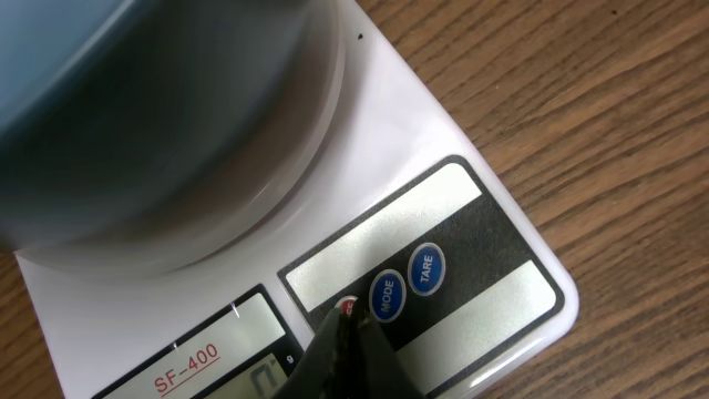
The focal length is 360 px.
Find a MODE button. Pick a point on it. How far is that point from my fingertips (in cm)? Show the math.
Where the fingertips would meet: at (352, 327), depth ≈ 9.5 cm
MODE button: at (384, 296), depth ≈ 10.8 cm
Ahead = object depth - fingertip depth = 10.8 - 9.5 = 1.3 cm
Right of the fingertips ≈ 1.0 cm
Down from the fingertips ≈ -0.5 cm
Distance = √(ahead² + right² + down²) = √(1.3² + 1.0² + (-0.5)²) = 1.7 cm
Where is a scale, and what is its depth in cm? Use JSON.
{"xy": [487, 238], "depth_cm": 10.8}
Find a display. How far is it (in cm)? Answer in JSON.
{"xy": [221, 356], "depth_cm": 11.0}
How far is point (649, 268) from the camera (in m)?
0.12
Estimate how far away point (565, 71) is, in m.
0.14
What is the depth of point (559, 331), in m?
0.10
